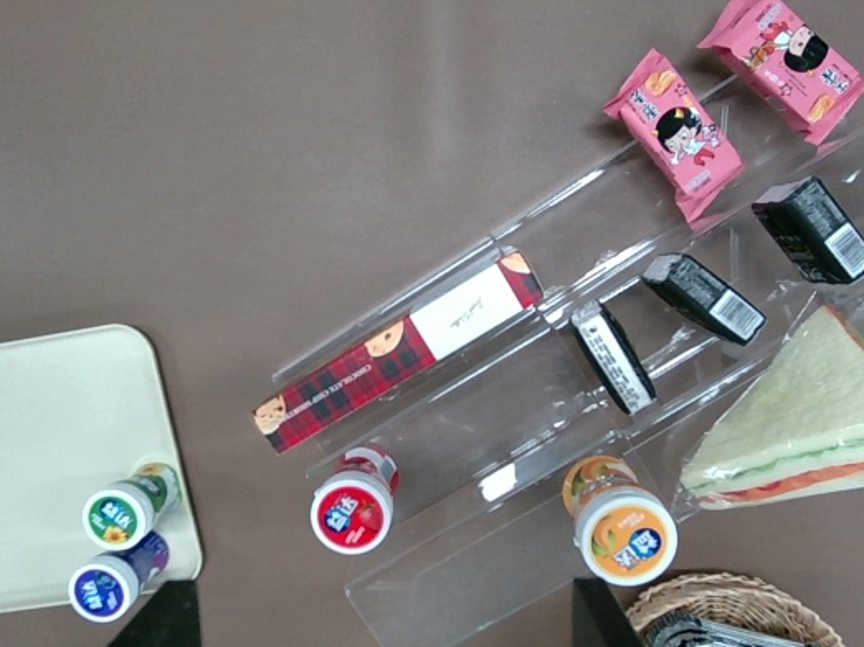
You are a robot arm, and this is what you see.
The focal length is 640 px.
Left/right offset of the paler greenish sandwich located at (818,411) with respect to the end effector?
229mm right or so.

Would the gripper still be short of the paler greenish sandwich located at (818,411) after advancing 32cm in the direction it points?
No.

